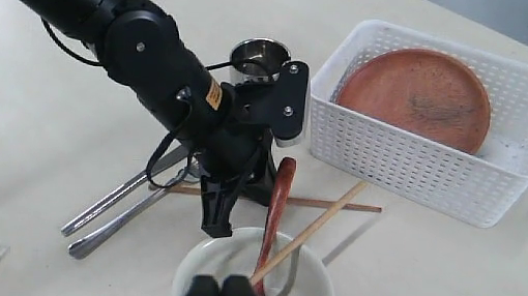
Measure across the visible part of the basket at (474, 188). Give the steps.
Physical size ≈ 16.6 cm
Edges: (404, 195), (450, 43)
Apparent size = sqrt((450 - 404)^2 + (195 - 43)^2) = 159 px
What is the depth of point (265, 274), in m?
0.43
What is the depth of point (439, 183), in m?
0.47
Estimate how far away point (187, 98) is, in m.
0.38
